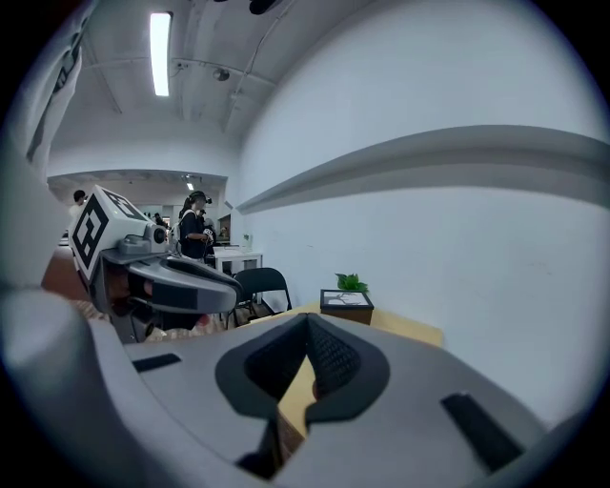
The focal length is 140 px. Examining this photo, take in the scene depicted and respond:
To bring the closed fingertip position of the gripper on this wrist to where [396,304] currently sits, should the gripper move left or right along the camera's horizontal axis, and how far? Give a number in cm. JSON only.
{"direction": "right", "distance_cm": 43.5}

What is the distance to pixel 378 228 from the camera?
26.63 inches

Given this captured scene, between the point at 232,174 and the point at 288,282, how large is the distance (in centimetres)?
266.1

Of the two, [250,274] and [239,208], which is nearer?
[250,274]

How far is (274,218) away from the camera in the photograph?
5.163 feet

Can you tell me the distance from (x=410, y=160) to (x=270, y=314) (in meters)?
1.99

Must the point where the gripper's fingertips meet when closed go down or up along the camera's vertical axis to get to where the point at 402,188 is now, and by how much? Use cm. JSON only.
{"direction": "up", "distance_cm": 30.5}

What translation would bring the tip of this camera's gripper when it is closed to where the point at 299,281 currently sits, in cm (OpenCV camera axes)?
(-6.3, 28.4, 111.6)

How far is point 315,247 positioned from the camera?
106.0 cm

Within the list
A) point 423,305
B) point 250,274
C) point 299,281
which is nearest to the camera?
point 423,305

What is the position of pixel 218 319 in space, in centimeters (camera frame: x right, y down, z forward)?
(-105.6, 91.3, 142.8)

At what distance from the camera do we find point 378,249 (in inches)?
26.70

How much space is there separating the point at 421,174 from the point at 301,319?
2.392ft

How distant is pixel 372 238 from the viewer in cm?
70.7

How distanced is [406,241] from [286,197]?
1.13 m

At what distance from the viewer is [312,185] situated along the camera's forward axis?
3.505 feet

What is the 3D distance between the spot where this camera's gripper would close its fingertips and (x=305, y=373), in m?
0.38

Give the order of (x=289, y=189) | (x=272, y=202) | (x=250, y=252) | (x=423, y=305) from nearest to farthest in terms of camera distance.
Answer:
(x=423, y=305), (x=289, y=189), (x=272, y=202), (x=250, y=252)

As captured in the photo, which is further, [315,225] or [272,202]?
[272,202]

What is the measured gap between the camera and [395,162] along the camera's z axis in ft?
1.91

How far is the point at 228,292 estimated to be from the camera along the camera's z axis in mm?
114

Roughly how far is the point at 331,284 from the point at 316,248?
27.9 centimetres

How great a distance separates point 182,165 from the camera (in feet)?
6.75

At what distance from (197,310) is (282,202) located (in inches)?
56.36

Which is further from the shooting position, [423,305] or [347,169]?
[347,169]

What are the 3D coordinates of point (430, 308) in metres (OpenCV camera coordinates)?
(0.524, 0.280, 0.473)

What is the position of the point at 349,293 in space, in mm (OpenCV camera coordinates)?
(190, 230, 624)
